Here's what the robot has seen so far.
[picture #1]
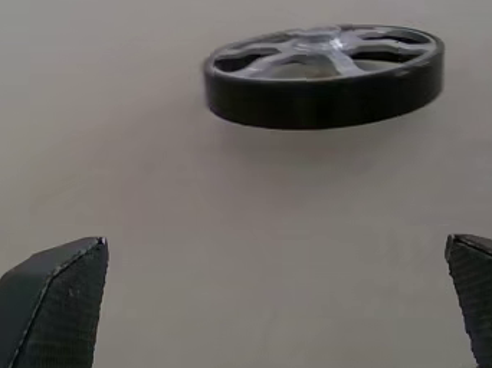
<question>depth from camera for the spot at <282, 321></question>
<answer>Approximately 5.3 inches</answer>
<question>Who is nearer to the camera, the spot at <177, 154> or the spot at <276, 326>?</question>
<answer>The spot at <276, 326></answer>
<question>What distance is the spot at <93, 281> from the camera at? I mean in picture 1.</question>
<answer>Approximately 3.5 inches</answer>
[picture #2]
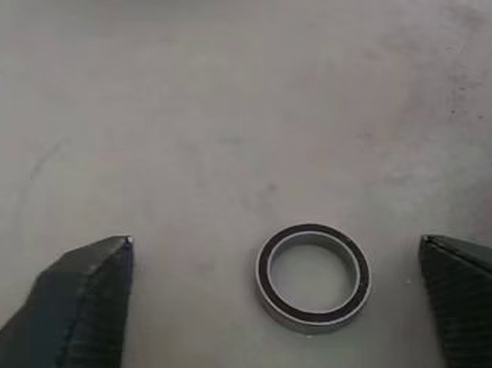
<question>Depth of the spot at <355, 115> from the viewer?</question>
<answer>Approximately 5.1 inches</answer>
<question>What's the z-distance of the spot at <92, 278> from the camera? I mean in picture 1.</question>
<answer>Approximately 3.5 inches</answer>
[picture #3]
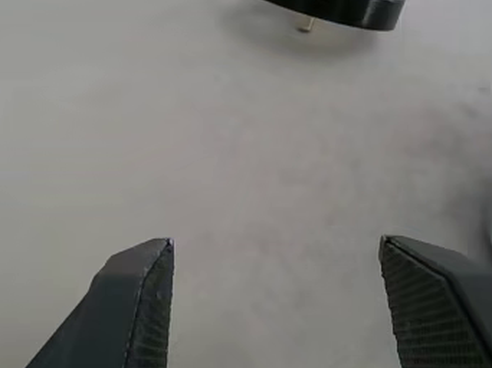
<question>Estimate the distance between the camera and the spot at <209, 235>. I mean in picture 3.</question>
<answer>Approximately 6.9 inches</answer>
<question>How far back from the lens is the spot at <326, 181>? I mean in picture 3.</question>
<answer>Approximately 8.1 inches</answer>
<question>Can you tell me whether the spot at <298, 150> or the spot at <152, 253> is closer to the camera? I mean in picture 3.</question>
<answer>The spot at <152, 253></answer>
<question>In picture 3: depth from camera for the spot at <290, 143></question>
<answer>Approximately 8.6 inches</answer>
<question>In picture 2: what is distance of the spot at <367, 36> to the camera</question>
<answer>Approximately 5.8 inches</answer>
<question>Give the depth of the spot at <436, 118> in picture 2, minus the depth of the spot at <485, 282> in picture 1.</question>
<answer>1.6 inches</answer>
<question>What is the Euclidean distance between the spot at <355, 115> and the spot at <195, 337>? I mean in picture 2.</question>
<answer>Approximately 2.5 inches</answer>
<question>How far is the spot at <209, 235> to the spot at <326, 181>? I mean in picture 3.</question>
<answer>Approximately 2.1 inches</answer>
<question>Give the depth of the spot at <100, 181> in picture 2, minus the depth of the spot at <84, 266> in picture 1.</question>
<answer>1.2 inches</answer>
